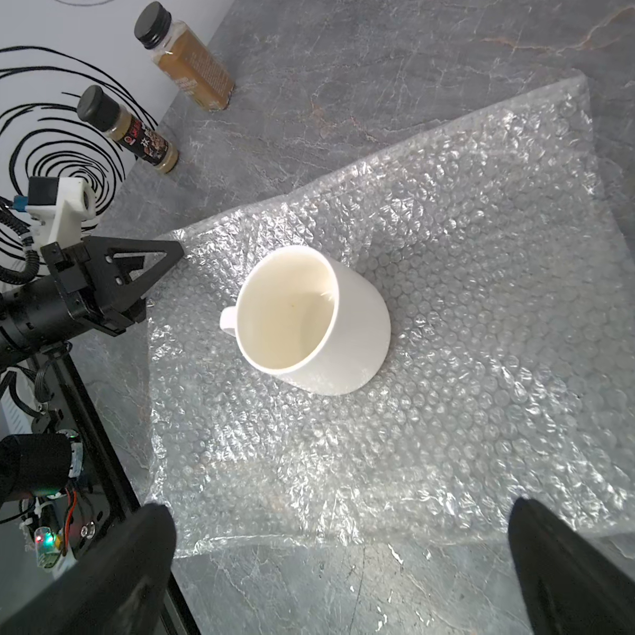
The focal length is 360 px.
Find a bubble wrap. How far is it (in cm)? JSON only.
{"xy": [532, 391], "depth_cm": 23.2}
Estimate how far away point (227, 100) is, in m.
0.452
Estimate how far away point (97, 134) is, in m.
0.537
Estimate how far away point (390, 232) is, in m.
0.306
